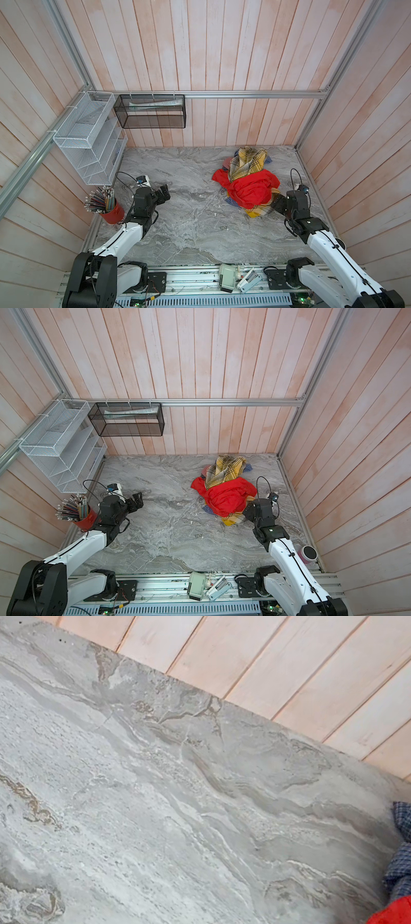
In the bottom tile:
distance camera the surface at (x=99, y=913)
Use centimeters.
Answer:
Depth: 25.4 centimeters.
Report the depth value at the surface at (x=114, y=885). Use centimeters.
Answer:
It's about 27.5 centimeters away.
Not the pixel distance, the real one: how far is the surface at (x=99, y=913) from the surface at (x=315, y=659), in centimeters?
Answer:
Around 39.2 centimeters.
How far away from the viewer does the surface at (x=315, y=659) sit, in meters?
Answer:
The surface at (x=315, y=659) sits about 0.553 meters away.
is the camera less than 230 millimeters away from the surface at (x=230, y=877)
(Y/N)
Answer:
N
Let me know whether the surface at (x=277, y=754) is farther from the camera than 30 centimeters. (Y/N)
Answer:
Y
